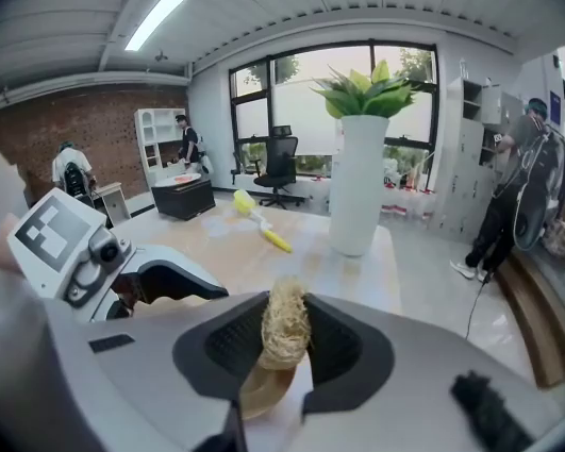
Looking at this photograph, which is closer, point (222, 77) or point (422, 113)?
point (422, 113)

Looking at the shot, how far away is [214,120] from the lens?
9.025ft

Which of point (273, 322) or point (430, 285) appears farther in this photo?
point (430, 285)

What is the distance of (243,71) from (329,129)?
2.086 meters

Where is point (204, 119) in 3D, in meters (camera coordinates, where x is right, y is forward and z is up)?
(-1.688, 2.830, 2.242)

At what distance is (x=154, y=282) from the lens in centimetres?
15.2

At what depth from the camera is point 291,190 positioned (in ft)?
8.215

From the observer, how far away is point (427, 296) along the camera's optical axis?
980 mm

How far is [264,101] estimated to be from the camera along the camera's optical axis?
7.955 feet

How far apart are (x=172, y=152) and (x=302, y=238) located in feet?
11.885

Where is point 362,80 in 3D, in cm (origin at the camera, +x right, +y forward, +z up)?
(13.0, 18.5, 23.8)

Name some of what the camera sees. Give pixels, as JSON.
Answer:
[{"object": "bowl", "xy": [265, 386]}]

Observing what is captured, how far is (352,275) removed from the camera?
0.253m

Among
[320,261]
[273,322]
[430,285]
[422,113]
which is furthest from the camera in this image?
[422,113]

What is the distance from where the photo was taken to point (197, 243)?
353 millimetres

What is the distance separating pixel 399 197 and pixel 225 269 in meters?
2.230

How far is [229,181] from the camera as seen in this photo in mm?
3311

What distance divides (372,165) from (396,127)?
253.7cm
